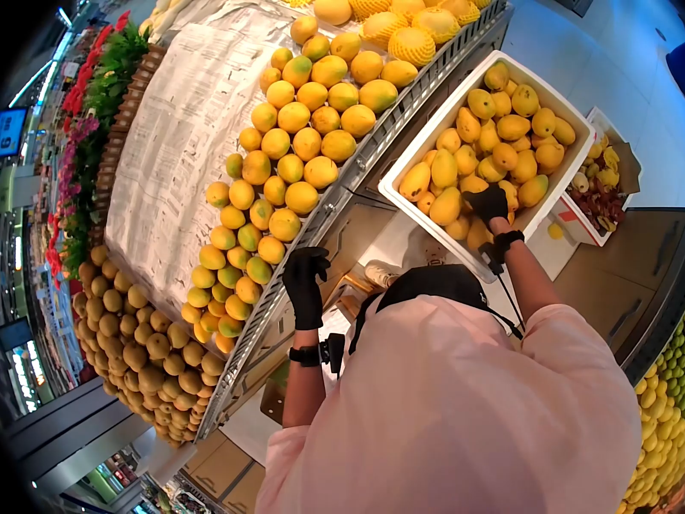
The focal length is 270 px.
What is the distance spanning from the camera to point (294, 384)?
420 millimetres

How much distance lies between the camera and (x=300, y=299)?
1.450 ft

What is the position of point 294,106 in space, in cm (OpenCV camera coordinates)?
(-10.2, -30.2, 46.7)

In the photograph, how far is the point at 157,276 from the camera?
2.505ft

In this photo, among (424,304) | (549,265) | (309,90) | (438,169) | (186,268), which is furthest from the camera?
(549,265)

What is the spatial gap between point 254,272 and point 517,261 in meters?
0.552

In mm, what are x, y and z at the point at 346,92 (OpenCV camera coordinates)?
(1, -328, 457)

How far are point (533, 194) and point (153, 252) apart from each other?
1.150 meters

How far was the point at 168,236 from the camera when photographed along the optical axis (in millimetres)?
701

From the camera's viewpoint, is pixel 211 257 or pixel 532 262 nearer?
pixel 532 262

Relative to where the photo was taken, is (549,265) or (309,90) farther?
(549,265)

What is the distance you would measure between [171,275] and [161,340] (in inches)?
8.66

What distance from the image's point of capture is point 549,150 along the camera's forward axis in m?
0.469

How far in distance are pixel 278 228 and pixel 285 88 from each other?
0.992 feet

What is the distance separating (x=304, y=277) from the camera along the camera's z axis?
0.433m

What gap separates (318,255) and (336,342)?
158mm

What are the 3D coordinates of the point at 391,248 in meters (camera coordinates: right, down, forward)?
(0.283, -0.052, 1.507)

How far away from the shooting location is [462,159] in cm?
58.9

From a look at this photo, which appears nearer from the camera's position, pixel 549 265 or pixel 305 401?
pixel 305 401

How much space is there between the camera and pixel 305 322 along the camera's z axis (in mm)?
448

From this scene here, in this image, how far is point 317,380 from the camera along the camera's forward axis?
17.39 inches

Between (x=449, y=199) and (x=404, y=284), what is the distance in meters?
0.270

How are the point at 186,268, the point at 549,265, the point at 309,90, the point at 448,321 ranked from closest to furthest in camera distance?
the point at 448,321 → the point at 309,90 → the point at 186,268 → the point at 549,265
